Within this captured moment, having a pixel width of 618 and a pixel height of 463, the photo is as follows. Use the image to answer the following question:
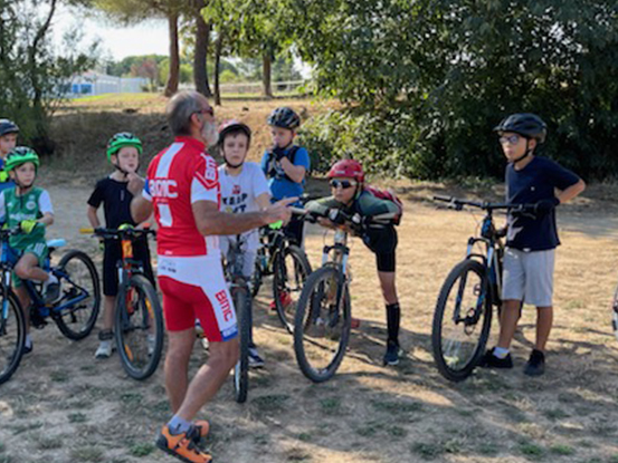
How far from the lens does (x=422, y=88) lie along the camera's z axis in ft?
56.9

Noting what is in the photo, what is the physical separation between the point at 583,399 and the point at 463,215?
9.19m

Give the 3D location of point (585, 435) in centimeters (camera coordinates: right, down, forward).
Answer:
(170, 126, 515)

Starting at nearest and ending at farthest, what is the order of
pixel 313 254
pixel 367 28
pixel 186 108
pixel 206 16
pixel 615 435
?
pixel 186 108
pixel 615 435
pixel 313 254
pixel 367 28
pixel 206 16

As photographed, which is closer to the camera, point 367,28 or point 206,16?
point 367,28

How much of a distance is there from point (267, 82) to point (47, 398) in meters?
35.3

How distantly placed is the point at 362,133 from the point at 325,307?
13039 mm

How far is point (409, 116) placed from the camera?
1813 cm

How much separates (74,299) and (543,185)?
3877 millimetres

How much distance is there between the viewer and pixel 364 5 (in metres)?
16.7

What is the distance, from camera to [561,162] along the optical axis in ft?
56.2

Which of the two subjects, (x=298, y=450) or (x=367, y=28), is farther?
(x=367, y=28)

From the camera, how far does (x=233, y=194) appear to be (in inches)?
247

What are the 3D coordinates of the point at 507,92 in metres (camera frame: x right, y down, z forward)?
(4.13, -2.90, 17.39)

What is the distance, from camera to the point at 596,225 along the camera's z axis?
13619 millimetres

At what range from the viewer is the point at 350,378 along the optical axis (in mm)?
6201

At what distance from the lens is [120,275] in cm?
613

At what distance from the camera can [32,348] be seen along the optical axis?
6.98m

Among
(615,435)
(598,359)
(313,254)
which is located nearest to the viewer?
(615,435)

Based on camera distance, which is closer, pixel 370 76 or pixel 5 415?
pixel 5 415

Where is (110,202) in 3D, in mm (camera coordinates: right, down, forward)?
(-1561, -228, 6471)

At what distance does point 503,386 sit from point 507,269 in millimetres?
866

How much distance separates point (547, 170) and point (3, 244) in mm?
4227
